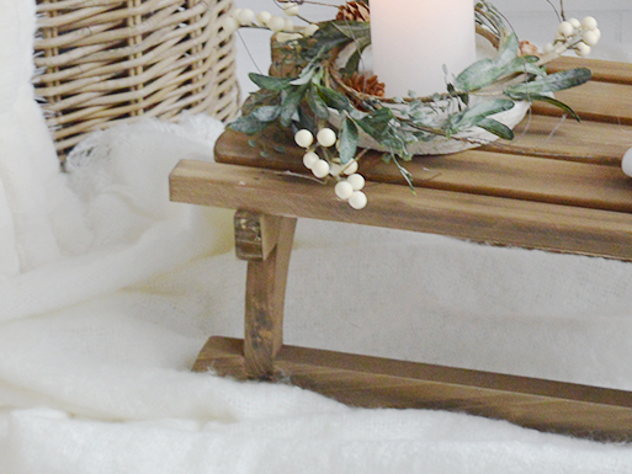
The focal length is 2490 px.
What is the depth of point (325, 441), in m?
1.781
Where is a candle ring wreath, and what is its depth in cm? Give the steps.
Position in the image: (382, 123)
Edges: (242, 106), (589, 72)
Size in the image = √((589 − 242)² + (106 − 72)²) = 349 px
True size ≈ 25.4 cm
Distance = focal length × true size ÷ size in the image = 2490 × 25.4 ÷ 349 = 181.2 cm
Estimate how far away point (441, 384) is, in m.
1.822
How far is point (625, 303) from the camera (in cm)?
199.0
